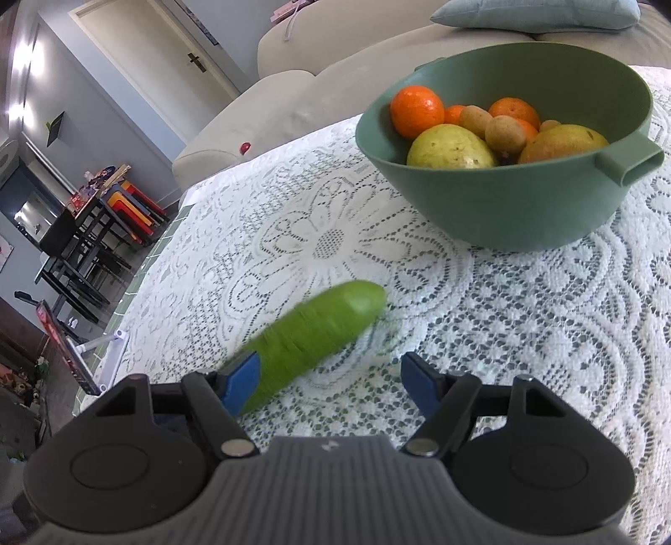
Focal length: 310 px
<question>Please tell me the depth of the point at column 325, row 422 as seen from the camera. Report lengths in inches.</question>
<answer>6.8 in</answer>
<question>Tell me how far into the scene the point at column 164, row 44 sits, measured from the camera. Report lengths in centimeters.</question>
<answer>189.4 cm</answer>
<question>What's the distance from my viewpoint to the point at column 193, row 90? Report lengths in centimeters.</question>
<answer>222.2 cm</answer>
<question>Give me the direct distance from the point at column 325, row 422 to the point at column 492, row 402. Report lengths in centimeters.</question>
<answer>11.8 cm</answer>
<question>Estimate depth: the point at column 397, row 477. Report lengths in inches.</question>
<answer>1.8 in</answer>
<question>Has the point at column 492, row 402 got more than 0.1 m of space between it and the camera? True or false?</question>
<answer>false</answer>
